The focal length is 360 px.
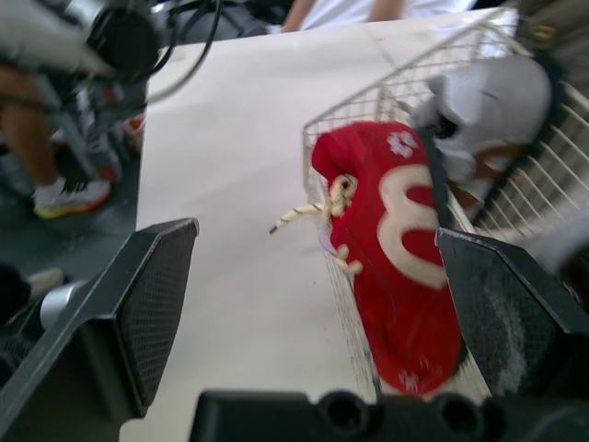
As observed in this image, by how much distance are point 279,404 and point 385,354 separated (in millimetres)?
171

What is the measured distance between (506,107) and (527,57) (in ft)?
0.105

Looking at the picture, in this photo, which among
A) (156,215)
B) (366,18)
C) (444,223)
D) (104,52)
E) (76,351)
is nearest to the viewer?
(76,351)

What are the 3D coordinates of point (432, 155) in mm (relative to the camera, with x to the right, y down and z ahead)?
(79, -38, 204)

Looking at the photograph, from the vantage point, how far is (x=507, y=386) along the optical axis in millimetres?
71

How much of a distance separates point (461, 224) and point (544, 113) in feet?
0.283

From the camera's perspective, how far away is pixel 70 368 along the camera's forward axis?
0.058 m

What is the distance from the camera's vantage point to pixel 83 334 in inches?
2.35

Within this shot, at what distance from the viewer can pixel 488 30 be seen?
26.5 centimetres

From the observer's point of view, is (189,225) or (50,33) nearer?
(189,225)

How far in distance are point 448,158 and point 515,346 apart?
177mm

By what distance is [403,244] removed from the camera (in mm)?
193

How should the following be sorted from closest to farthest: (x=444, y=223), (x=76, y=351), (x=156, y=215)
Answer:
(x=76, y=351) < (x=444, y=223) < (x=156, y=215)

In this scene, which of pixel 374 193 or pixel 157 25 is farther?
pixel 157 25

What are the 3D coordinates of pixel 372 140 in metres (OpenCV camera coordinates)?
(0.045, -0.046, 0.204)

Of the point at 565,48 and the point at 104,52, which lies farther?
the point at 104,52

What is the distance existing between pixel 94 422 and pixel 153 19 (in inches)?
11.23

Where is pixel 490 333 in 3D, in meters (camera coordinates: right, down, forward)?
(0.042, 0.024, 0.077)

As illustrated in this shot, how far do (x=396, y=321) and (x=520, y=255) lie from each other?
13.1 cm

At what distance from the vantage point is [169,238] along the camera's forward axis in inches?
3.27

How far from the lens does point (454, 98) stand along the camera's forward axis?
19.7cm

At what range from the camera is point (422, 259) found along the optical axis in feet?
0.631

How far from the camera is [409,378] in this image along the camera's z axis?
200 mm
